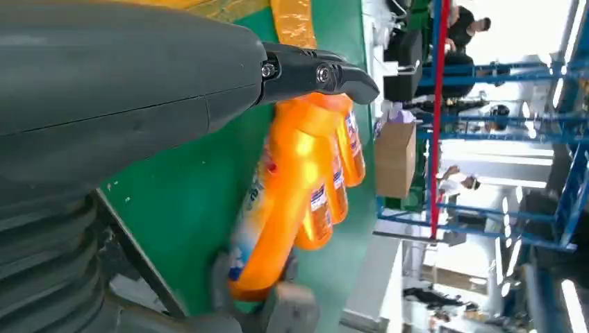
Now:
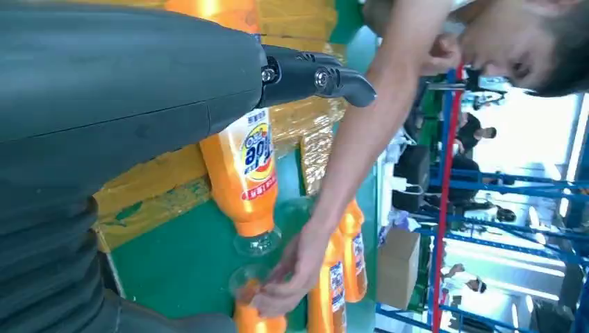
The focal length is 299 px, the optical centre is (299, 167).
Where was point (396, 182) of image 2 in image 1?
[387, 67]
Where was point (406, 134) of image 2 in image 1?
[393, 14]
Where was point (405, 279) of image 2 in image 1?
[403, 169]
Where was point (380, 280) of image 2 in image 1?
[379, 173]
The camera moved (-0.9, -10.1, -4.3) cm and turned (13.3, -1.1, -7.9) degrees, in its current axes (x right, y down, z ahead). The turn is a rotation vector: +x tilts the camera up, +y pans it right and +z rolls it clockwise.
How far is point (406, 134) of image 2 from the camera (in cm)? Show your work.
Match in image 1: (393, 14)
Lens distortion: small
With the camera's turn undone = (393, 14) rotated by (-13.3, 1.1, 7.9) degrees = (406, 106)
Disparity in y = 106 - 134 = -28 px
Pixels from centre = 106 - 167 = -61 px
Depth = (focal length × move down - pixels from centre × move ahead) / disparity = (299 × (-10.1) - (-61) × (-4.3)) / (-28) = (-3019.9 - 262.3) / (-28) = -3282.2 / (-28) = 117.2 cm
